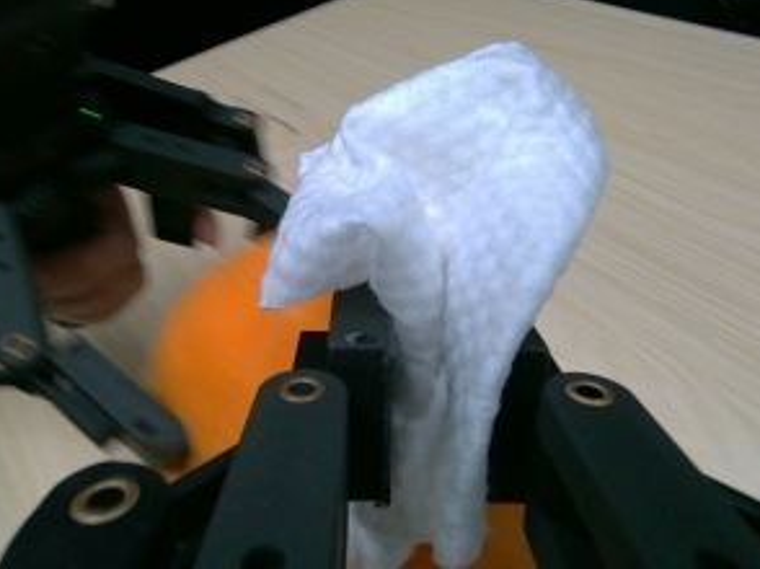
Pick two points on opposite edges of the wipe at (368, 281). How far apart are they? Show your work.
Real span ≈ 4.1 cm
Opposite edges: (273, 249), (522, 334)
Span in pixels = √((522 - 273)² + (334 - 249)²) = 263 px
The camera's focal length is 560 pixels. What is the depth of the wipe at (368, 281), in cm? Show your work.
Depth = focal length · real span / span in pixels = 560 · 4.1 / 263 = 8.7 cm
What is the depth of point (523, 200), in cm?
7.7
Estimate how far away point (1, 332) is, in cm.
13.2
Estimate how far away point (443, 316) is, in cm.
8.2
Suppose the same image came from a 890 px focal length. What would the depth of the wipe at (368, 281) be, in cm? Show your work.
Depth = focal length · real span / span in pixels = 890 · 4.1 / 263 = 13.9 cm
